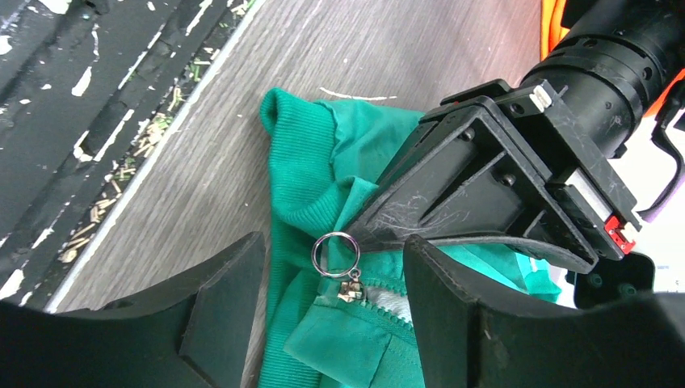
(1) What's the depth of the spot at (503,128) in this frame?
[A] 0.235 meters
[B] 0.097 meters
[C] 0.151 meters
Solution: [C]
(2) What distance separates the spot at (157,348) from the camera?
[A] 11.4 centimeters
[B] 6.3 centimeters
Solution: [B]
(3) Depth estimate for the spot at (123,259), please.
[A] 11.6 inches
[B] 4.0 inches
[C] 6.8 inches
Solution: [C]
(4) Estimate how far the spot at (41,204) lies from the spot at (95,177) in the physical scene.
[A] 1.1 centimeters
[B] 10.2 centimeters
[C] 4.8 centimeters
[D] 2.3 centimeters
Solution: [D]
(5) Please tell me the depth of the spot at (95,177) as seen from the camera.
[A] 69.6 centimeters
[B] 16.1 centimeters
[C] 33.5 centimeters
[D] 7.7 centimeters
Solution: [B]
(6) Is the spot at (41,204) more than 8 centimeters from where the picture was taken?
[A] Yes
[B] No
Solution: [A]
